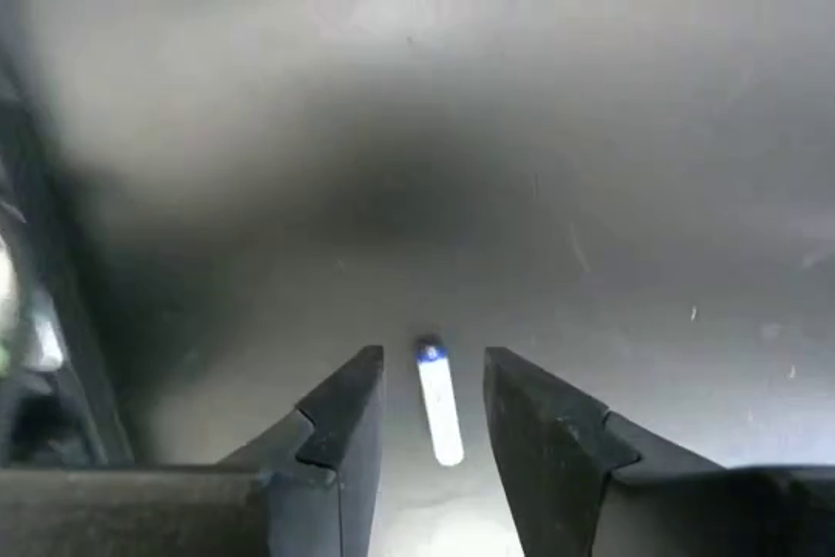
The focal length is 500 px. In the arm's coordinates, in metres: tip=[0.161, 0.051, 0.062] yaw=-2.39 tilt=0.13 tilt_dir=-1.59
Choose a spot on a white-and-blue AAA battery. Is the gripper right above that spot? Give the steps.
White-and-blue AAA battery: at (432, 353)
Where the gripper would land: (401, 296)
Offset right in the image ≈ 0.010 m
Offset up in the image ≈ -0.019 m
Image right, in the arm's axes = (cos(yaw), sin(yaw)) = (cos(-2.39), sin(-2.39)) = (-0.731, -0.683)
Image up, in the arm's axes = (-sin(yaw), cos(yaw)) = (0.683, -0.731)
Move = offset right × image right + offset up × image up = 0.010 × (-0.731, -0.683) + (-0.019) × (0.683, -0.731) = (-0.020, 0.007) m
Goal = tip + move = (0.161, 0.051) + (-0.020, 0.007) = (0.141, 0.058) m
Length of the move = √((-0.020)² + 0.007²) = 0.021 m
Lined up (within 0.02 m)? 0.021 ≥ 0.02, so no
